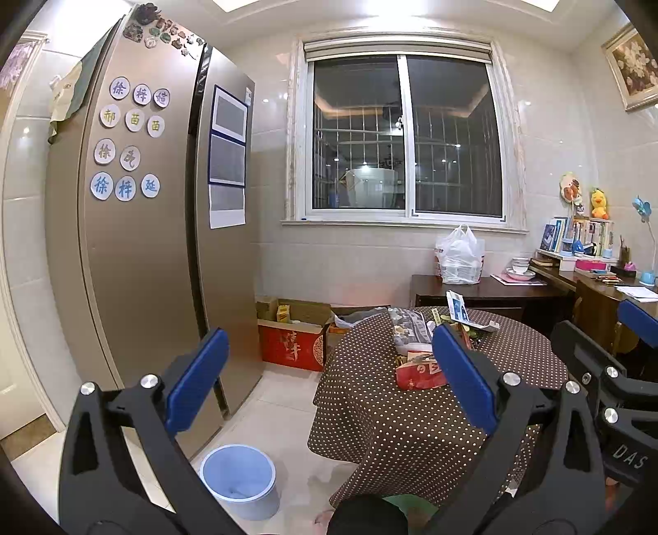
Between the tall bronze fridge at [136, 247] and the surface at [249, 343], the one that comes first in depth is the tall bronze fridge at [136, 247].
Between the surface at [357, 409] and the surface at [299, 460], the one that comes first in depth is the surface at [357, 409].
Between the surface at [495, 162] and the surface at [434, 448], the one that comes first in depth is the surface at [434, 448].
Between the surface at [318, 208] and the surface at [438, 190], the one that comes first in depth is the surface at [438, 190].
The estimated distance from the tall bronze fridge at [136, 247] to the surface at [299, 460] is 1019 millimetres.
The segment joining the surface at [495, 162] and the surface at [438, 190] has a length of 469 millimetres.
